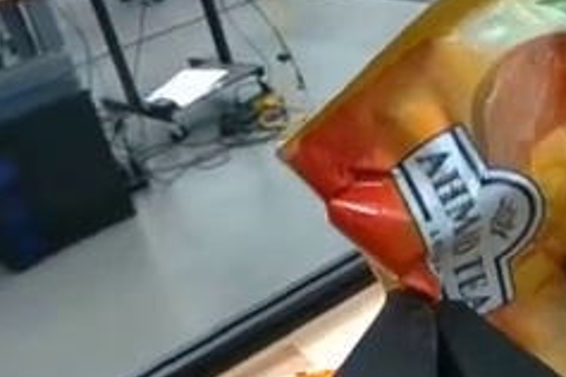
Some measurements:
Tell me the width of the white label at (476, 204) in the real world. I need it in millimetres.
Approx. 20 millimetres.
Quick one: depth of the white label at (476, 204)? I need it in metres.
Approx. 0.12 metres.
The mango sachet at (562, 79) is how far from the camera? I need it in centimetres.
Approx. 12 centimetres.
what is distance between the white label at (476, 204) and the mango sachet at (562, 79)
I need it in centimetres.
Approx. 2 centimetres.
